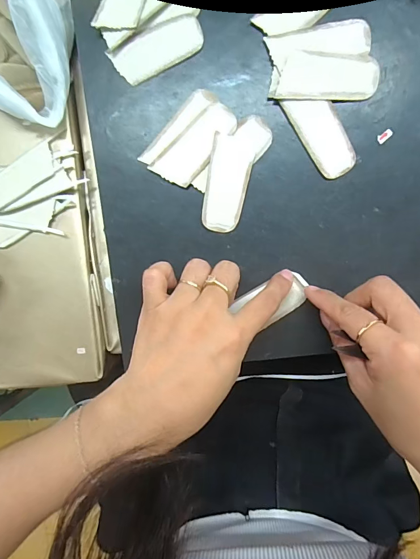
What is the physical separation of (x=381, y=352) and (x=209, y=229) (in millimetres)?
151

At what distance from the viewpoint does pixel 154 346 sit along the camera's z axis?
235 millimetres

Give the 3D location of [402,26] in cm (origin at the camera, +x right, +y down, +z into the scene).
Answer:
(13.8, -18.2, 25.9)

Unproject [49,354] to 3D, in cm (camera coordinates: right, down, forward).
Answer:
(-14.6, 6.8, 32.7)

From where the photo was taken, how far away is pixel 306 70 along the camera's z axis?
261mm

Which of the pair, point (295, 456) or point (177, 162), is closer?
point (177, 162)

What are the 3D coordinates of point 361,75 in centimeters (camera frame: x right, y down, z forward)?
(11.0, -14.9, 26.1)

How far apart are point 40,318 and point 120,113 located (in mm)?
190

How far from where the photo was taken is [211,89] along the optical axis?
0.901 ft

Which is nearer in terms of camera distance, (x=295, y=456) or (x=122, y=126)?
(x=122, y=126)

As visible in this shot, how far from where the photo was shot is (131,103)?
28.3cm

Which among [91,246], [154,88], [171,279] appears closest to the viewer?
[171,279]

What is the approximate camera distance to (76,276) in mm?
320

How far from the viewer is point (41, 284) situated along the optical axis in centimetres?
32.0

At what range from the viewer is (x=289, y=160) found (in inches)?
10.92

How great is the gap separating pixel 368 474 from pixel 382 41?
1.236ft

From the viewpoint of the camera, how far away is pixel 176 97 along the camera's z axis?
0.280 m

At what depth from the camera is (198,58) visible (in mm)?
274

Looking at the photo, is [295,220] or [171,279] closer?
[171,279]

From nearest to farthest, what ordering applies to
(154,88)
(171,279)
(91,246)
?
(171,279), (154,88), (91,246)

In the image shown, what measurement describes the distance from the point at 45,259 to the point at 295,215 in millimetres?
219

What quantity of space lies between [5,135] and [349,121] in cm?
28.3

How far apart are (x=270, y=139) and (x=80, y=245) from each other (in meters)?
0.183
